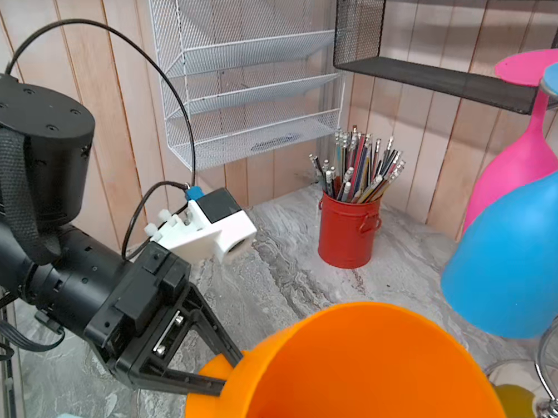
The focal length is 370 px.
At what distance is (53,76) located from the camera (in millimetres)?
572

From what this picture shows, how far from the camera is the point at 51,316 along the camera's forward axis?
0.220 meters

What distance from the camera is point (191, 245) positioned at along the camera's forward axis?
0.262 metres

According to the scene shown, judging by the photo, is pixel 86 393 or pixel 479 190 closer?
pixel 479 190

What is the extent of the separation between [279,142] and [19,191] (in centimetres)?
55.8

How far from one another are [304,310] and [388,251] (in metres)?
0.210

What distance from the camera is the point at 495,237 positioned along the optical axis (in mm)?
277

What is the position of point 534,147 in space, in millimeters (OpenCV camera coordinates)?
(216, -47, 343)

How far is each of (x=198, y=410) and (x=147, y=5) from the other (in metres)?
0.598

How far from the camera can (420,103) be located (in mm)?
733

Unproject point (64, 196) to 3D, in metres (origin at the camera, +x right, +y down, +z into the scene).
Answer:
(-0.126, -0.006, 0.211)

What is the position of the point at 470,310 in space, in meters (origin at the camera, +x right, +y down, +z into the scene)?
(0.148, 0.076, 0.299)

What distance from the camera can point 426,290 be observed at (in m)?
0.579

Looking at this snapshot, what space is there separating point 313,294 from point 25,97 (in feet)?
1.475

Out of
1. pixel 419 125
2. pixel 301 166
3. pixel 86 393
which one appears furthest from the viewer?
pixel 301 166

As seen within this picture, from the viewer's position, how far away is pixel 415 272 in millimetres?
620

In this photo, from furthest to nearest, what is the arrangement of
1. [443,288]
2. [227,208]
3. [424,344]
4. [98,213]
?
[98,213], [443,288], [227,208], [424,344]

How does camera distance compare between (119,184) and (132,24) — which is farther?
(119,184)

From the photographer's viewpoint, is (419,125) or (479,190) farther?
(419,125)

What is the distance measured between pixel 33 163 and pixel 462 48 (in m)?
0.659

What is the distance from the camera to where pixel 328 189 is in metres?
0.575

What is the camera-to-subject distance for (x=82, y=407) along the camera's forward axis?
0.399 metres

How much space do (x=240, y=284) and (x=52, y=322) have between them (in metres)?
0.376
